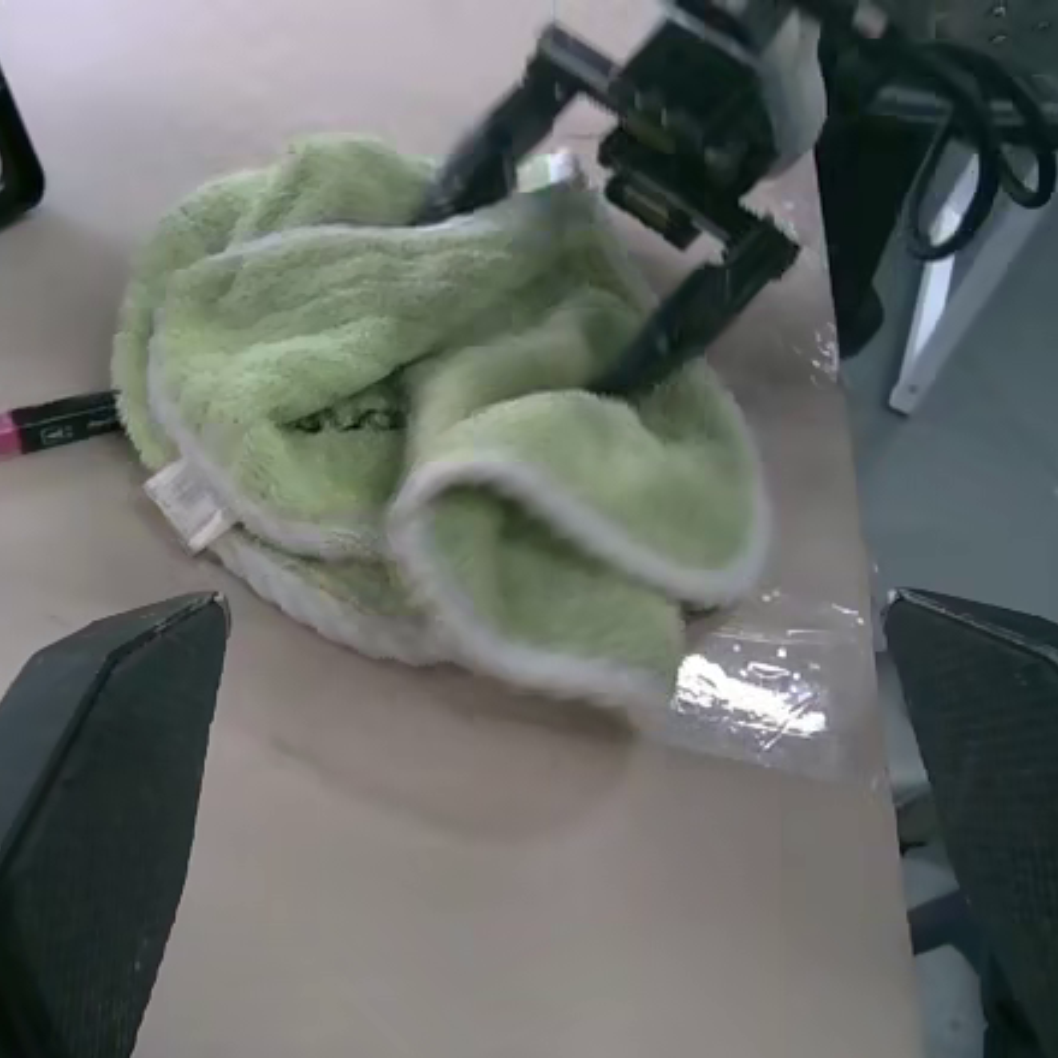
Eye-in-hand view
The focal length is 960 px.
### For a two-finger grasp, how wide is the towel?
Approx. 17.9 centimetres

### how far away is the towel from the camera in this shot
Approx. 24.5 centimetres

